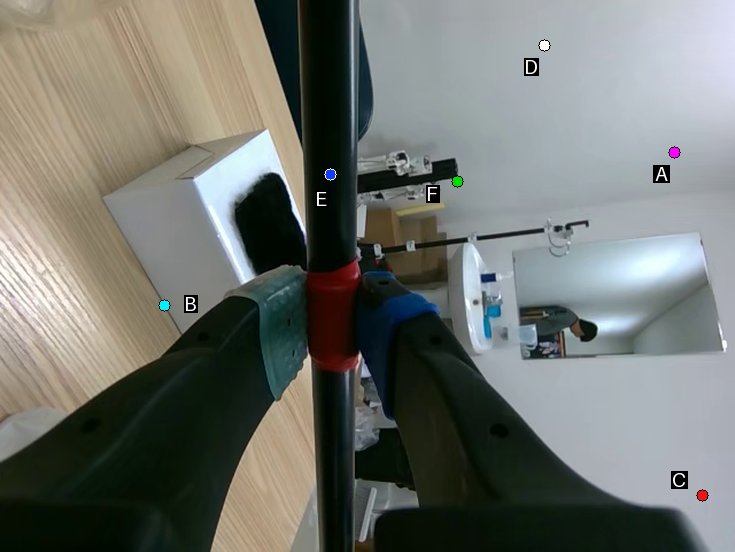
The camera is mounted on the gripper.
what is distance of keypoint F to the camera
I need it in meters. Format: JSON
{"answer_m": 2.29}

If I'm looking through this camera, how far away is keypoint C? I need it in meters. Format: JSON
{"answer_m": 2.18}

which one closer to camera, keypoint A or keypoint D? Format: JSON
{"answer": "keypoint D"}

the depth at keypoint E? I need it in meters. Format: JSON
{"answer_m": 0.10}

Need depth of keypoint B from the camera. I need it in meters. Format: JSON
{"answer_m": 0.34}

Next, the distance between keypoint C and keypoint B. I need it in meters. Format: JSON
{"answer_m": 2.77}

